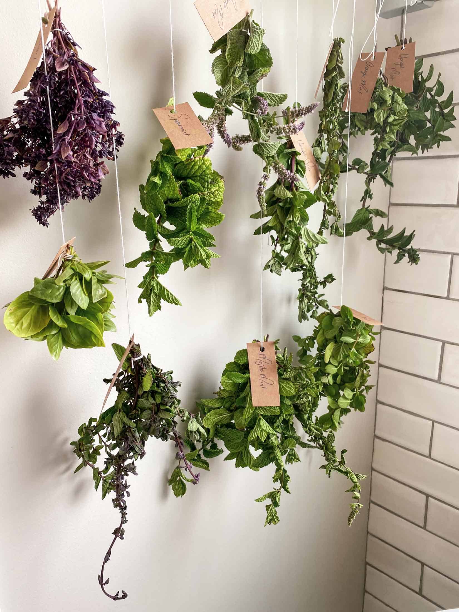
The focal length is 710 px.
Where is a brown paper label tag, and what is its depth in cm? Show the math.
Position in the image: (35, 53)
Endpoints: (13, 93), (55, 7)
Size in the image = √((55 − 13)² + (93 − 7)²) = 96 px
Physical size ≈ 10.2 cm
Distance = focal length × physical size / size in the image = 710 × 10.2 / 96 = 75.4 cm
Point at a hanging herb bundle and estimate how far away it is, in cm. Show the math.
Position in the image: (133, 434)
Endpoints: (103, 592), (149, 355)
Size in the image = √((149 − 103)² + (592 − 355)²) = 241 px
Physical size ≈ 30.9 cm
Distance = focal length × physical size / size in the image = 710 × 30.9 / 241 = 91.0 cm
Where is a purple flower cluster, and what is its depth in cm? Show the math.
Position in the image: (299, 111)
Endpoints: (284, 116), (318, 105)
Size in the image = √((318 − 284)² + (116 − 105)²) = 36 px
Physical size ≈ 4.8 cm
Distance = focal length × physical size / size in the image = 710 × 4.8 / 36 = 94.7 cm
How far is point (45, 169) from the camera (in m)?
0.792
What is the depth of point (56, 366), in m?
0.922
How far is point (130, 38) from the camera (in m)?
0.909
